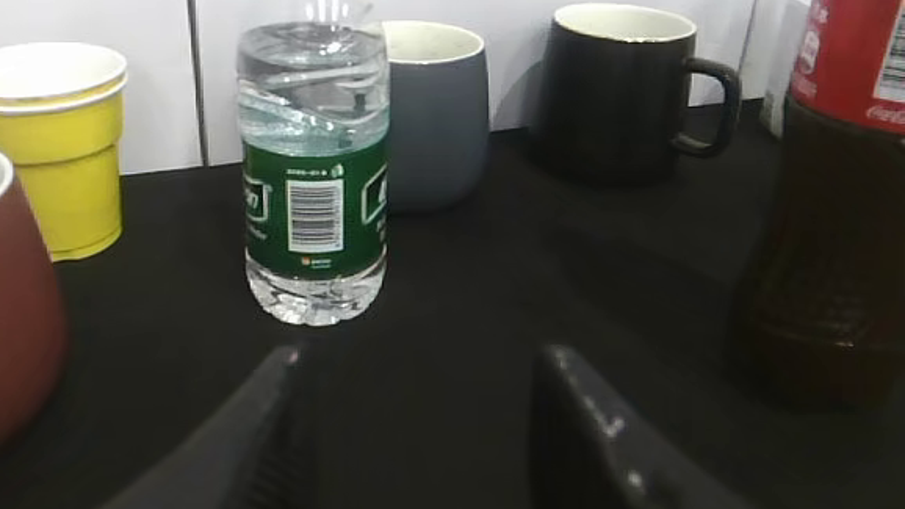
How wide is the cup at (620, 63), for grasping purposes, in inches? 4.1
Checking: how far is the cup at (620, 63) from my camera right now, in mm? 409
